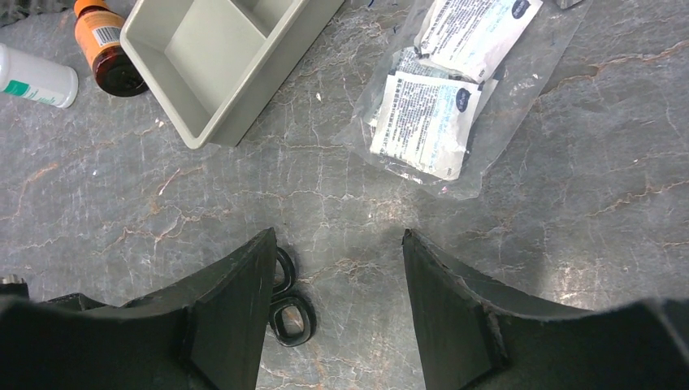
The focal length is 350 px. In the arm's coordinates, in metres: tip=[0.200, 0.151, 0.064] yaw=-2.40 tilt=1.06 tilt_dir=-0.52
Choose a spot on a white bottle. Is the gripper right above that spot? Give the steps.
White bottle: pixel (36, 79)
Where the gripper would land: (388, 233)
Gap right in the picture ≈ -0.354 m
Gap up in the picture ≈ 0.151 m
Picture right, in the arm's axes = (cos(yaw), sin(yaw)) = (cos(-2.40), sin(-2.40)) = (-0.737, -0.675)
Picture up, in the arm's axes = (-sin(yaw), cos(yaw)) = (0.675, -0.737)
Move = gap right · picture right + gap up · picture up = -0.354 · (-0.737, -0.675) + 0.151 · (0.675, -0.737) = (0.363, 0.128) m
New position = tip + move = (0.200, 0.151) + (0.363, 0.128) = (0.563, 0.279) m
Length of the move = √(0.363² + 0.128²) = 0.385 m
Lined up (within 0.02 m)? 0.385 ≥ 0.02, so no
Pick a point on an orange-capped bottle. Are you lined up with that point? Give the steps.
Orange-capped bottle: pixel (99, 22)
Where the gripper would land: (388, 233)
Gap right in the picture ≈ -0.237 m
Gap up in the picture ≈ 0.175 m
Picture right, in the arm's axes = (cos(yaw), sin(yaw)) = (cos(-2.40), sin(-2.40)) = (-0.737, -0.675)
Picture up, in the arm's axes = (-sin(yaw), cos(yaw)) = (0.675, -0.737)
Move = gap right · picture right + gap up · picture up = -0.237 · (-0.737, -0.675) + 0.175 · (0.675, -0.737) = (0.293, 0.031) m
New position = tip + move = (0.200, 0.151) + (0.293, 0.031) = (0.493, 0.182) m
Length of the move = √(0.293² + 0.031²) = 0.295 m
Lined up (within 0.02 m)? 0.295 ≥ 0.02, so no
